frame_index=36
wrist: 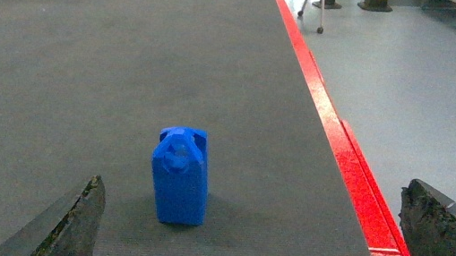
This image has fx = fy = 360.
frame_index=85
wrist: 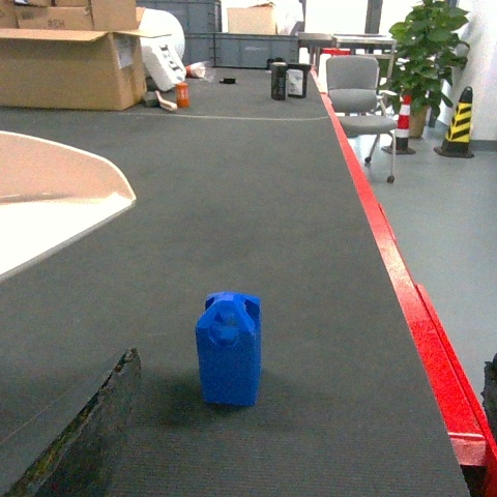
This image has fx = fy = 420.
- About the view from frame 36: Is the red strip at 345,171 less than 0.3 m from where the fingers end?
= no
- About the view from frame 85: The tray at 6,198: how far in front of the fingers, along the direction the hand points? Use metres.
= 0.255
